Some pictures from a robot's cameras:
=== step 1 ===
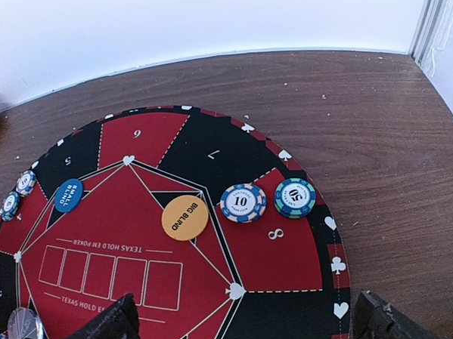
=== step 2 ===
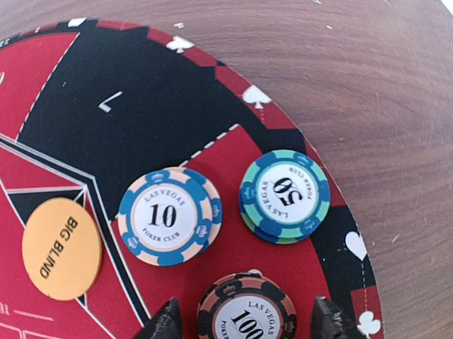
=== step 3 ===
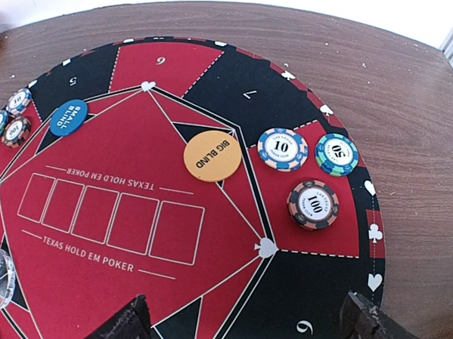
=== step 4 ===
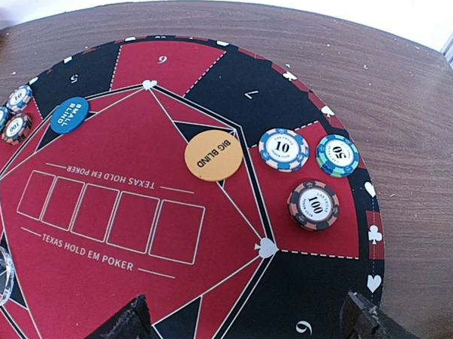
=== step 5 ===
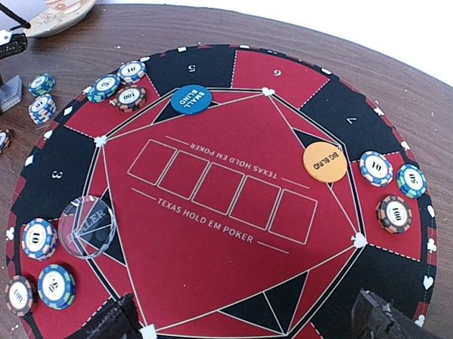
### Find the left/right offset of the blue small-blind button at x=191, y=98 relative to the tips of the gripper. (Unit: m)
Left: 0.064 m

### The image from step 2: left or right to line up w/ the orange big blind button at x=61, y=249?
Left

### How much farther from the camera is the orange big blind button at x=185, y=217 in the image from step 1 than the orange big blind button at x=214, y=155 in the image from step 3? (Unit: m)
0.034 m

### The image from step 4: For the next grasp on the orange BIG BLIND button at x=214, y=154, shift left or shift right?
Left

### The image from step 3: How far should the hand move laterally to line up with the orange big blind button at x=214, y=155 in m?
Left: 0.027 m

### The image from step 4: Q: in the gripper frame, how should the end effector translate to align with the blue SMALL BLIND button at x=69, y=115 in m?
Left: 0.187 m, up: 0.057 m

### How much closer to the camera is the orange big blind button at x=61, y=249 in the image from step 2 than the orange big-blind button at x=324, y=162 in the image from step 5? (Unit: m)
0.160 m

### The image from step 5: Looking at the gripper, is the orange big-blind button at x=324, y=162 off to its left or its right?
Right

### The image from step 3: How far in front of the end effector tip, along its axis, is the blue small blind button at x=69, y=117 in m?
Around 0.168 m

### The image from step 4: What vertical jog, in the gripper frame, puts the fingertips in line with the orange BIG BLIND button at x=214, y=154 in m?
Up: 0.018 m

